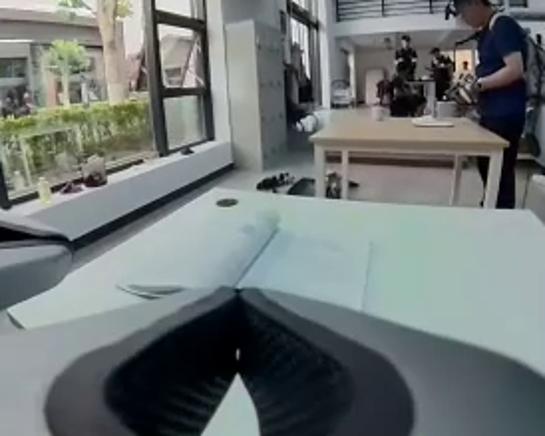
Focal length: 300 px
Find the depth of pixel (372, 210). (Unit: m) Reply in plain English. Pixel (372, 210) sits about 0.69 m away.
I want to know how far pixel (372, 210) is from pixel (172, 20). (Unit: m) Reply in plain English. Looks like 3.27 m.
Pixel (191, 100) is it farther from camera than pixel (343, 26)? No
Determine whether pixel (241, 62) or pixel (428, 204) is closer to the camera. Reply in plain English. Pixel (428, 204) is nearer the lens.
